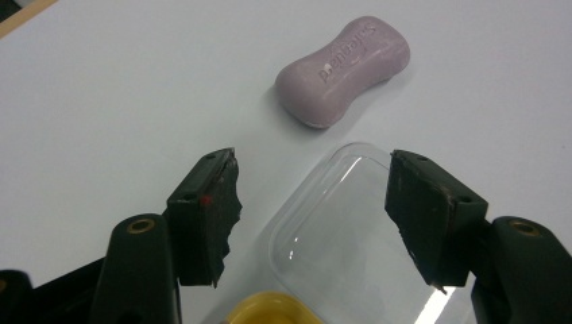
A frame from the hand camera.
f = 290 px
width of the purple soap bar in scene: 3.8 cm
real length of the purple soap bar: 9.0 cm
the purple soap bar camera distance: 18.0 cm
